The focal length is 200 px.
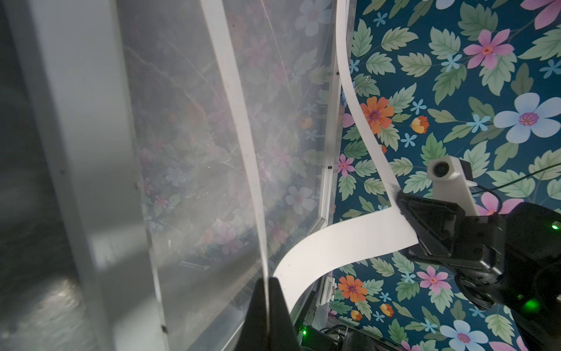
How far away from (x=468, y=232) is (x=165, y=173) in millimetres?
315

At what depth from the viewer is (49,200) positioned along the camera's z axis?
2.87 inches

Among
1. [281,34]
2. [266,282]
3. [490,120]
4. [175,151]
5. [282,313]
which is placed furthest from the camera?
[490,120]

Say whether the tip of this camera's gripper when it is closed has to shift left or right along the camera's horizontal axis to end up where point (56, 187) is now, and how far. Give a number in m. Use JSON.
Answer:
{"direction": "left", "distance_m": 0.071}

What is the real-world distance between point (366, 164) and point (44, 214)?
0.593 m

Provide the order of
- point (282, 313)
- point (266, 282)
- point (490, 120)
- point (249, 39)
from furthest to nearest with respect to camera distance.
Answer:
1. point (490, 120)
2. point (249, 39)
3. point (266, 282)
4. point (282, 313)

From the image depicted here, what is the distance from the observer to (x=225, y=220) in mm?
159

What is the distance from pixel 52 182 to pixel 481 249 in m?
0.340

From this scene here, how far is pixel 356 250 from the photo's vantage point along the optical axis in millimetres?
224

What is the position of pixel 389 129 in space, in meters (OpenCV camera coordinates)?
(0.309, -0.117, 0.501)

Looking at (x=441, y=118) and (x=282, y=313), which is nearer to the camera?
(x=282, y=313)

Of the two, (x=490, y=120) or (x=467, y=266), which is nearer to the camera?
(x=467, y=266)

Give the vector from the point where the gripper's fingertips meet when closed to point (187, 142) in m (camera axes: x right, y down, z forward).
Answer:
(-0.049, -0.071, 0.025)

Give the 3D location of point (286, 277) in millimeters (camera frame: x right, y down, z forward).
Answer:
(16, 92, 192)

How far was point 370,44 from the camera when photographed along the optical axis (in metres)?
0.485

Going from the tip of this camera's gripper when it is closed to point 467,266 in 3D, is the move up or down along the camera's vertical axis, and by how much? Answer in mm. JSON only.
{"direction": "down", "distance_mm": 41}

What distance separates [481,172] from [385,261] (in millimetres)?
305

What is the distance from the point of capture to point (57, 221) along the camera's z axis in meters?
0.076

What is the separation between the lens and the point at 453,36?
0.410 metres

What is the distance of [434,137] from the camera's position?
1.505 feet

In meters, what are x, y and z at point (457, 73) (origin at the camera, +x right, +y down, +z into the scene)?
(0.403, -0.209, 0.418)

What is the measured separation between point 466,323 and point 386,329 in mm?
199

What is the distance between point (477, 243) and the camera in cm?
21.0

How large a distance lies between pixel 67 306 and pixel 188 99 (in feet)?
0.350

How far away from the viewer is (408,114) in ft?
1.560

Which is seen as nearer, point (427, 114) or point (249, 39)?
point (249, 39)

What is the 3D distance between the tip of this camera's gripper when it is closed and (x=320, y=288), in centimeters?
45.5
